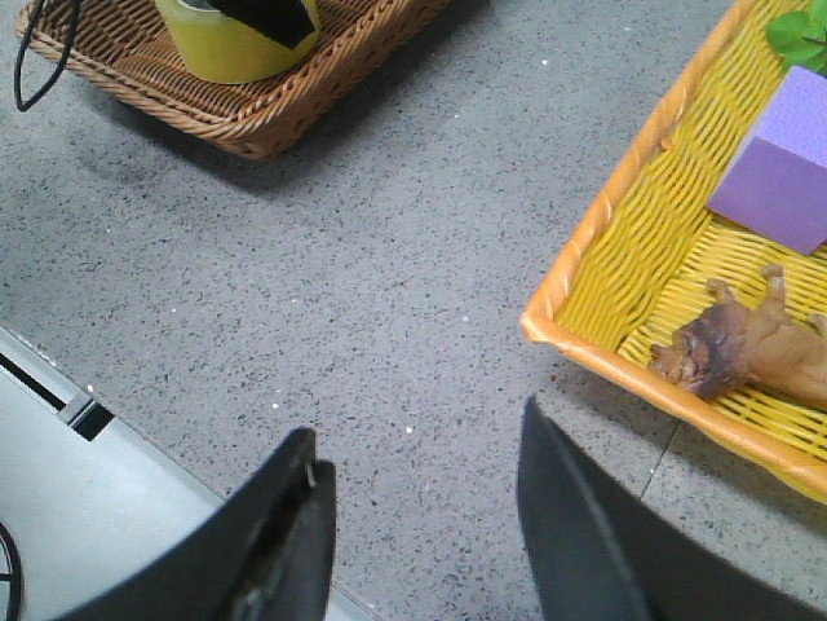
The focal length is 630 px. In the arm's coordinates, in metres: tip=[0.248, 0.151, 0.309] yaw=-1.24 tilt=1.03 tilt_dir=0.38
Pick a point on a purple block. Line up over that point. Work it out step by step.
Purple block: pixel (770, 190)
Where the gripper would land: below the picture
Offset right in the picture ≈ 0.172 m
Offset up in the picture ≈ 0.198 m
Picture right, in the arm's axes = (cos(yaw), sin(yaw)) = (cos(-1.24), sin(-1.24)) = (0.325, -0.946)
Picture up, in the arm's axes = (-sin(yaw), cos(yaw)) = (0.946, 0.325)
Move = offset right · picture right + offset up · picture up = 0.172 · (0.325, -0.946) + 0.198 · (0.946, 0.325) = (0.243, -0.098) m
Target = tip + move = (0.248, 0.151) + (0.243, -0.098) = (0.491, 0.053) m
Length of the move = √(0.243² + (-0.098)²) = 0.262 m
Lined up to begin with (within 0.02 m)? 0.262 ≥ 0.02, so no
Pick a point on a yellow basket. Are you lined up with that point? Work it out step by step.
Yellow basket: pixel (624, 281)
Where the gripper would land: below the picture
Offset right in the picture ≈ 0.091 m
Offset up in the picture ≈ 0.154 m
Picture right, in the arm's axes = (cos(yaw), sin(yaw)) = (cos(-1.24), sin(-1.24)) = (0.325, -0.946)
Picture up, in the arm's axes = (-sin(yaw), cos(yaw)) = (0.946, 0.325)
Move = offset right · picture right + offset up · picture up = 0.091 · (0.325, -0.946) + 0.154 · (0.946, 0.325) = (0.175, -0.036) m
Target = tip + move = (0.248, 0.151) + (0.175, -0.036) = (0.423, 0.115) m
Length of the move = √(0.175² + (-0.036)²) = 0.179 m
Lined up (within 0.02 m)? 0.179 ≥ 0.02, so no
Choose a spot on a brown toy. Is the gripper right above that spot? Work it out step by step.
Brown toy: pixel (737, 346)
Where the gripper would land: below the picture
Offset right in the picture ≈ 0.130 m
Offset up in the picture ≈ 0.112 m
Picture right, in the arm's axes = (cos(yaw), sin(yaw)) = (cos(-1.24), sin(-1.24)) = (0.325, -0.946)
Picture up, in the arm's axes = (-sin(yaw), cos(yaw)) = (0.946, 0.325)
Move = offset right · picture right + offset up · picture up = 0.130 · (0.325, -0.946) + 0.112 · (0.946, 0.325) = (0.148, -0.087) m
Target = tip + move = (0.248, 0.151) + (0.148, -0.087) = (0.396, 0.064) m
Length of the move = √(0.148² + (-0.087)²) = 0.172 m
Lined up (within 0.02 m)? 0.172 ≥ 0.02, so no
